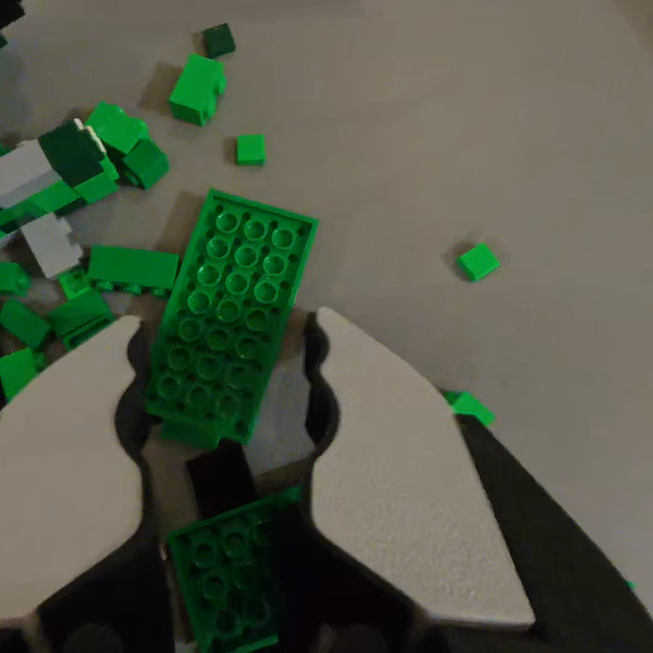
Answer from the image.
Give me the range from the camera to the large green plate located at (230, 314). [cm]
14.1 centimetres
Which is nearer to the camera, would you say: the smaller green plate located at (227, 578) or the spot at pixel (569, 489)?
The smaller green plate located at (227, 578)
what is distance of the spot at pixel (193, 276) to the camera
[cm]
14.1 centimetres
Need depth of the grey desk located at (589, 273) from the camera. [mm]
161 millimetres
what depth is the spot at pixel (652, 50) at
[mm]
177 millimetres
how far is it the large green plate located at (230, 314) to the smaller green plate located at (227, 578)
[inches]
2.7 inches
